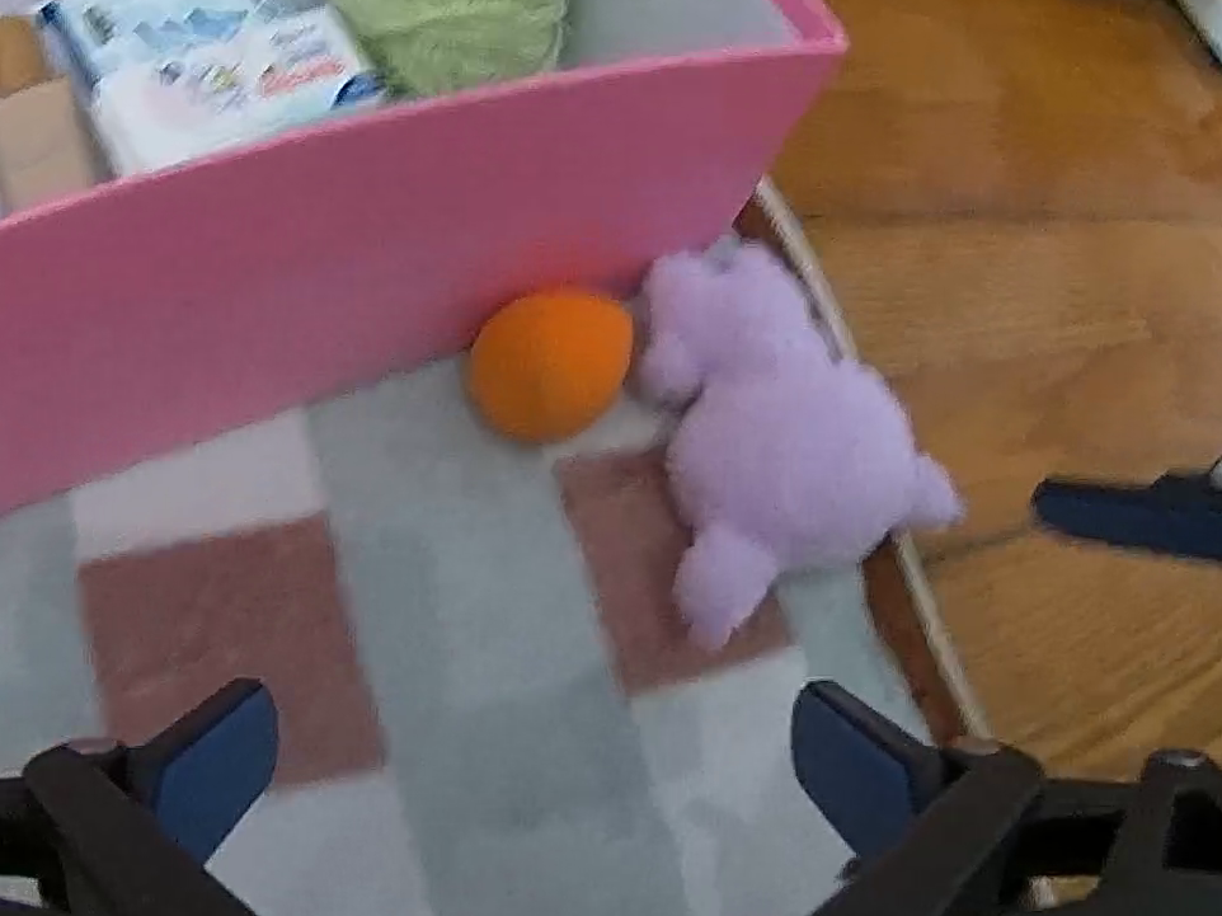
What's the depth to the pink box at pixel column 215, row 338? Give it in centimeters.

20.3 cm

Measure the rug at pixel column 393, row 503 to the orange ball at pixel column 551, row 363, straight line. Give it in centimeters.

5.6 cm

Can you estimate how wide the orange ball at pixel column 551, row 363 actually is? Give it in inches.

1.8 in

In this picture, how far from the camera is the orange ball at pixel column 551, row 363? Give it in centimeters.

24.3 cm

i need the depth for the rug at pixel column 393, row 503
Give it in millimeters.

251 mm

